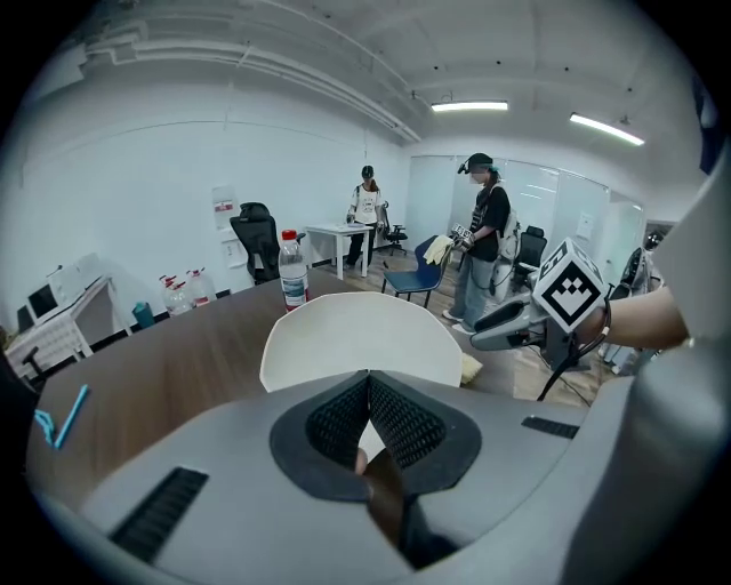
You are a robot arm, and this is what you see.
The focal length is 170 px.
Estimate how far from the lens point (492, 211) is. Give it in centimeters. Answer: 128.0 centimeters
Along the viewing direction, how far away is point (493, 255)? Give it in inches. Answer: 56.1 inches
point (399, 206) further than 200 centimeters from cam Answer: Yes
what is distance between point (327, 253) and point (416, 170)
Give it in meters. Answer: 3.767 meters
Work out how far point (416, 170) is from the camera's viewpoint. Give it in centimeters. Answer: 445.8 centimeters
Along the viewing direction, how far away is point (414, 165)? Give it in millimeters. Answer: 4428 millimeters
